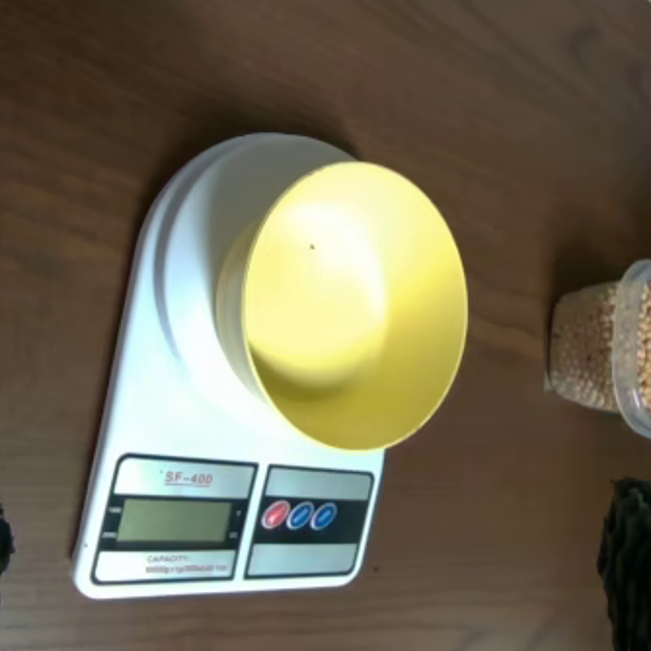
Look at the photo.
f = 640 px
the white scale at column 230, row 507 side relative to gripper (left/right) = Left.
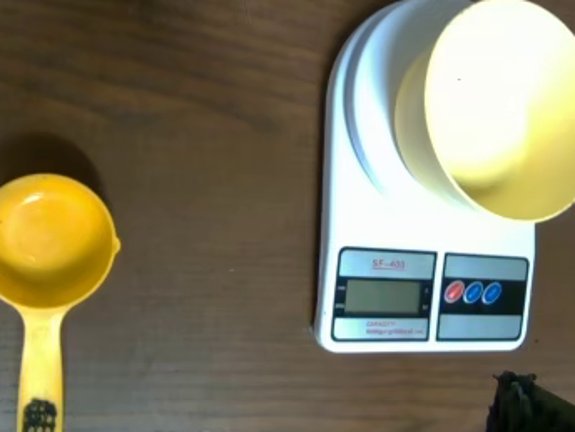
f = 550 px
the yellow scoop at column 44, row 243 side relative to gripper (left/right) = Left.
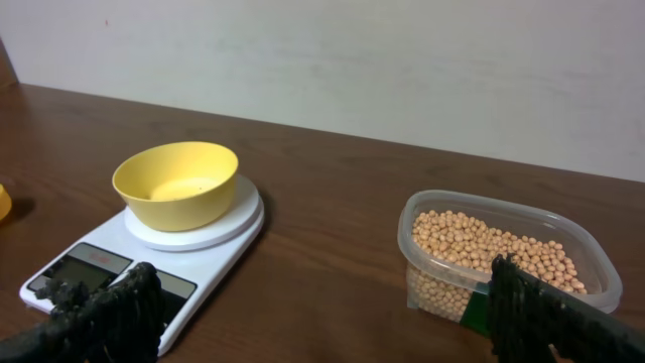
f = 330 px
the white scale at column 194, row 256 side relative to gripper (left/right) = Left.
